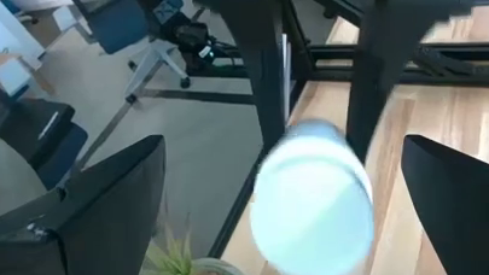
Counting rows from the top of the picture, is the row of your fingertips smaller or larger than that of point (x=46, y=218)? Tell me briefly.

The row number is smaller for the fingertips.

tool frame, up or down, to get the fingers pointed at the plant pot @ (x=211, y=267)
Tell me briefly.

It's down.

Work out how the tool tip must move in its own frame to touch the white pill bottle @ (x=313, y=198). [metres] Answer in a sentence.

Using the gripper's own axes, the move from the fingertips to the white pill bottle @ (x=313, y=198) is 0.006 m right, 0.014 m down and 0.001 m back.

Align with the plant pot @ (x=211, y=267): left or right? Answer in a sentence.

To center on the plant pot @ (x=211, y=267), the arm must translate left.

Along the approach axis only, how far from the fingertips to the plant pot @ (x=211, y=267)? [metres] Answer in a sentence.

The along-axis distance from the fingertips to the plant pot @ (x=211, y=267) works out to 0.184 m.

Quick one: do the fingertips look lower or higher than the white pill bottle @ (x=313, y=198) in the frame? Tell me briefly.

In the frame, the fingertips appear higher than the white pill bottle @ (x=313, y=198).

